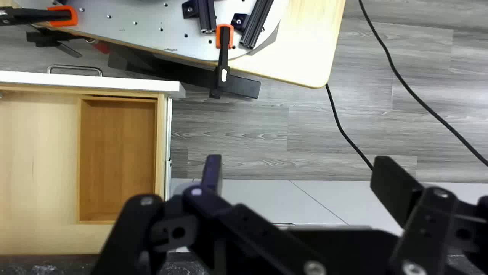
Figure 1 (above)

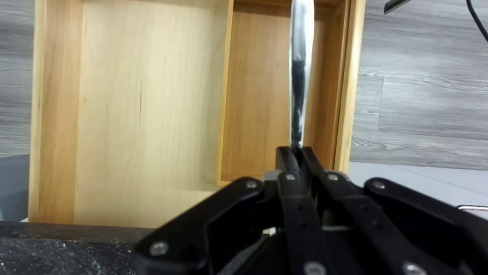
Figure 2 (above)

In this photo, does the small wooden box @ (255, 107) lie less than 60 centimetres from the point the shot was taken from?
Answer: Yes
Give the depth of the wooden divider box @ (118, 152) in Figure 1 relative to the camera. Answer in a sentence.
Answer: The wooden divider box @ (118, 152) in Figure 1 has a depth from the camera of 61.9 centimetres.
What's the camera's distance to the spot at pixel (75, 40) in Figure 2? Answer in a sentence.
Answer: The distance from the camera to the spot at pixel (75, 40) in Figure 2 comes out to 37.5 centimetres.
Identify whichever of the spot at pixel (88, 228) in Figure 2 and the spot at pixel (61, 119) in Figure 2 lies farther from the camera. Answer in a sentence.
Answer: Comparing the spot at pixel (88, 228) in Figure 2 with the spot at pixel (61, 119) in Figure 2, the object at greater depth is the spot at pixel (61, 119) in Figure 2.
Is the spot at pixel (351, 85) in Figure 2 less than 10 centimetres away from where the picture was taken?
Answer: No
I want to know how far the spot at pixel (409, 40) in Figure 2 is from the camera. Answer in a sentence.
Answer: From the look of it, the spot at pixel (409, 40) in Figure 2 is 116.6 centimetres from the camera.
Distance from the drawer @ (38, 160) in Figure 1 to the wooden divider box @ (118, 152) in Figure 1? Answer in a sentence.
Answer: The wooden divider box @ (118, 152) in Figure 1 and the drawer @ (38, 160) in Figure 1 sit about 16.8 centimetres from each other.
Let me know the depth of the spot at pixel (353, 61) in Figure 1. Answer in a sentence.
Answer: The distance between the lens and the spot at pixel (353, 61) in Figure 1 is 144.7 centimetres.
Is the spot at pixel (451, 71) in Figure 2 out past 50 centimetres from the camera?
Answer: Yes
